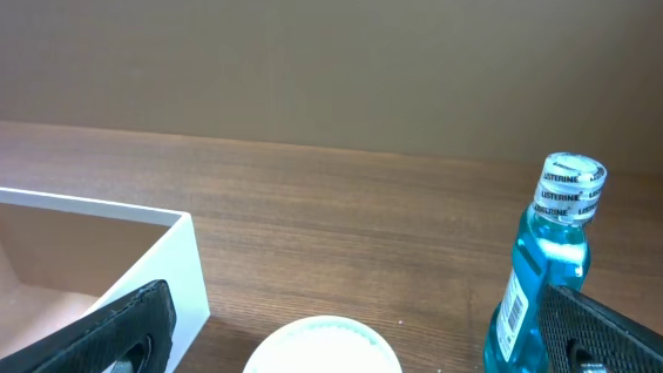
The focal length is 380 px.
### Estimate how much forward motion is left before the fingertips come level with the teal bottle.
0.089 m

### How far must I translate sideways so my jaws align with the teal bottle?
Right by 0.097 m

